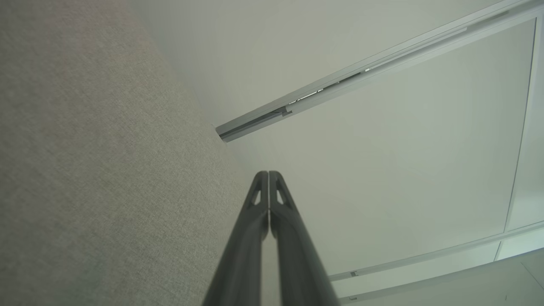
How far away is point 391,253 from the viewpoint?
1.11 metres

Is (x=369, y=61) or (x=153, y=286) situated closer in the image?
(x=153, y=286)

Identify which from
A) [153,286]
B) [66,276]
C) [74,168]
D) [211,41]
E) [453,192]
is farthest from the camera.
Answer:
[453,192]

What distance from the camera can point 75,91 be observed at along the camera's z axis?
0.17 meters

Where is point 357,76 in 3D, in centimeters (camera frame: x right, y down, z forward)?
(26.3, -26.7, 65.8)

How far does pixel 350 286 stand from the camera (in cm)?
125.3

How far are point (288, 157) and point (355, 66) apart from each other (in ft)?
1.24

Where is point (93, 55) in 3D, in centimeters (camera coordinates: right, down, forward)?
(-18.4, -10.7, 20.2)

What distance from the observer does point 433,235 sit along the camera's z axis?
102.9 cm

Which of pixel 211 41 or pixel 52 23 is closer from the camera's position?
pixel 52 23

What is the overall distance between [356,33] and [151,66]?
0.55 metres

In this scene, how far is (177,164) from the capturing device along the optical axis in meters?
0.26

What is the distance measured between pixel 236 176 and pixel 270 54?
39.8 centimetres

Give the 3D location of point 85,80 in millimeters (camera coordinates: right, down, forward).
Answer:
(-174, -74, 183)

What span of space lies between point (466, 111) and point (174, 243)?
3.098ft

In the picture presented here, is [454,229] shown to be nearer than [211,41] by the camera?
No

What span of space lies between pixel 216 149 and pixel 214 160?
1.59 inches

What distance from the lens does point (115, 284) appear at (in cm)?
15.0

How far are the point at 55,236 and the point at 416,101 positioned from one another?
87.0 cm

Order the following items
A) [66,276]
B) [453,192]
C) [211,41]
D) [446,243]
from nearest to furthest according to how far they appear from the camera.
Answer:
[66,276]
[211,41]
[453,192]
[446,243]

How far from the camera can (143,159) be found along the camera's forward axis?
0.21m

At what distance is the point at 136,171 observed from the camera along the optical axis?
200mm

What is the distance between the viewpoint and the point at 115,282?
15.1 centimetres
